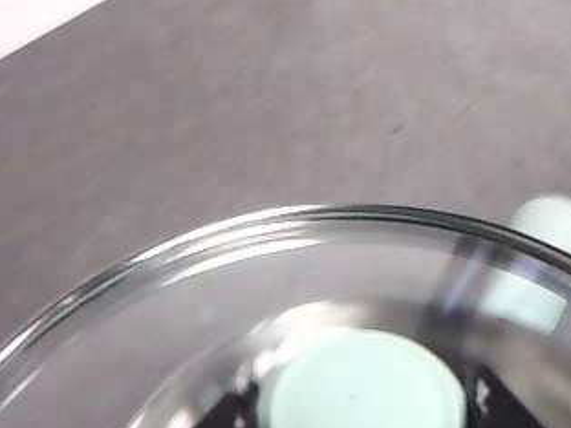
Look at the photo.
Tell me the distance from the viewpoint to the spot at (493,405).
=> 10.4 cm or so.
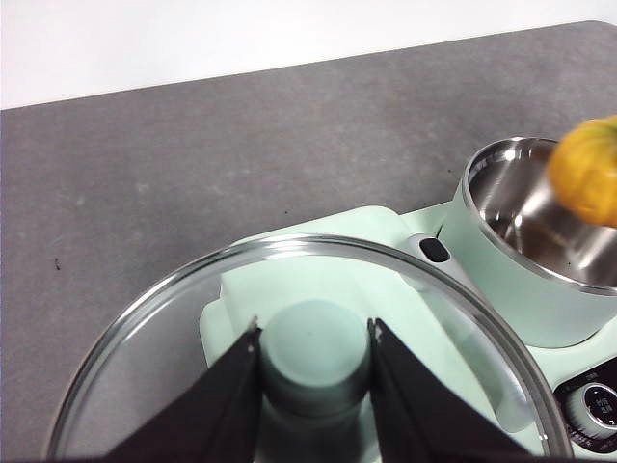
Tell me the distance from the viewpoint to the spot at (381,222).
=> 37.8 cm or so.
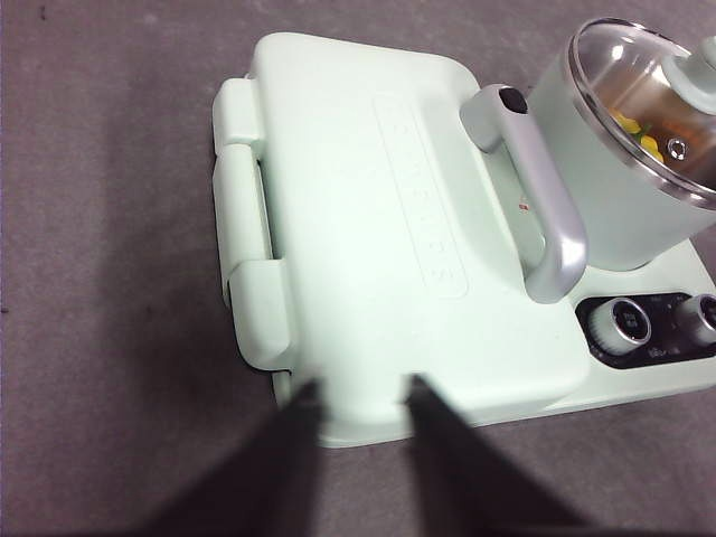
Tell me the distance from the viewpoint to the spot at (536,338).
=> 27.4 cm or so.
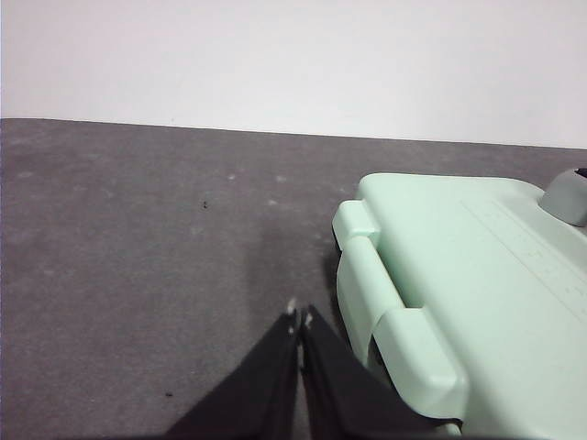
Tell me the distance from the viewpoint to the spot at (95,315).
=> 30.1 cm or so.
